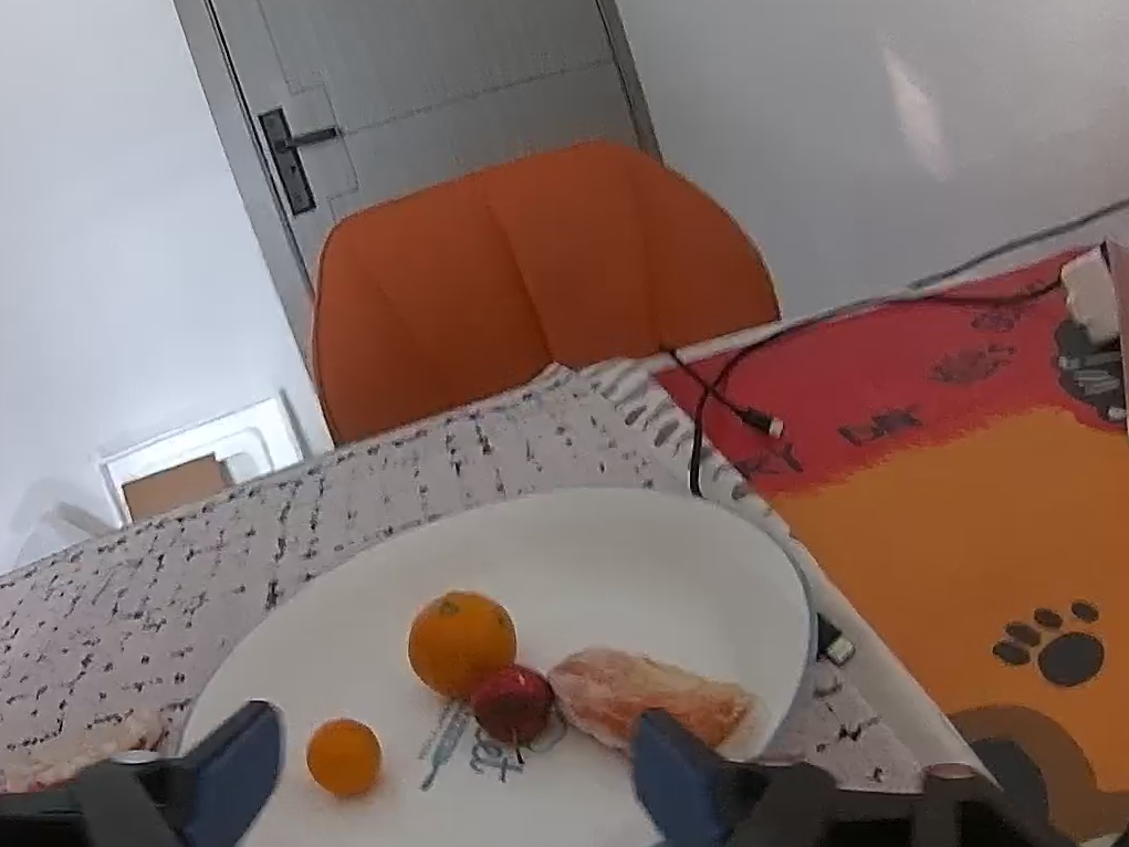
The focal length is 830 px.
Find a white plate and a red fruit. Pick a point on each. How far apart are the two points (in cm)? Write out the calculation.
White plate: at (740, 567), depth ≈ 25.6 cm
Red fruit: at (513, 700), depth ≈ 24.7 cm
Gap in the image plane ≈ 8.4 cm
Depth gap = 25.6 - 24.7 = 0.9 cm
Straight-line distance = sqrt(gap in the image plane^2 + depth gap^2) = sqrt(8.4^2 + 0.9^2) = 8.4 cm
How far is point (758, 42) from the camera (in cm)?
102.9
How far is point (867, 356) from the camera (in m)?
0.468
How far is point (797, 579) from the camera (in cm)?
22.7
